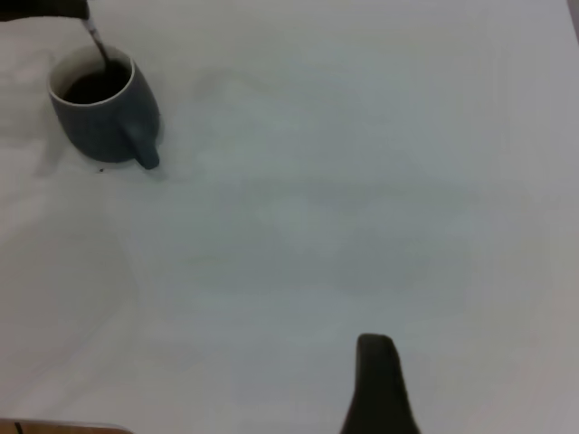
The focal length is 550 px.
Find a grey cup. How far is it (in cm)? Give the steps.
Position in the image: (113, 130)
Endpoints: (65, 131), (151, 92)
Apparent size = sqrt((151 - 65)**2 + (131 - 92)**2) = 94 px
Physical size ~ 8.9 cm
Distance from the camera = focal length * physical size / apparent size = 550 * 8.9 / 94 = 52.1 cm
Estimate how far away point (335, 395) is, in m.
0.45
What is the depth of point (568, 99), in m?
0.61
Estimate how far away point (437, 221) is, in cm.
53.1
